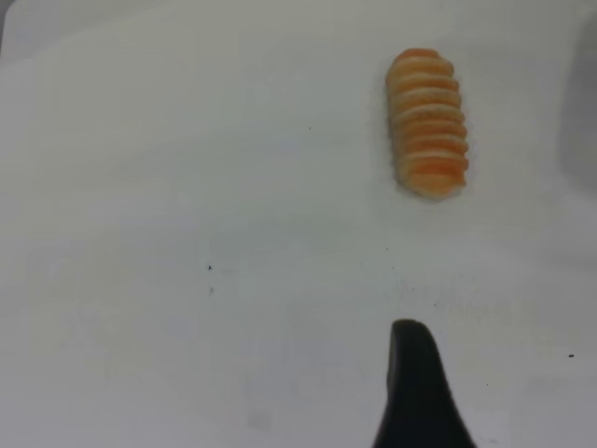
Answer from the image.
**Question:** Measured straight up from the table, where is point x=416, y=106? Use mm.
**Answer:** 39

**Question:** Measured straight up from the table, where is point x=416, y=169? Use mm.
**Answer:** 35

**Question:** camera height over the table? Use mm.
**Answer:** 460

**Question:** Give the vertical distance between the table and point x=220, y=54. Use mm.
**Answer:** 0

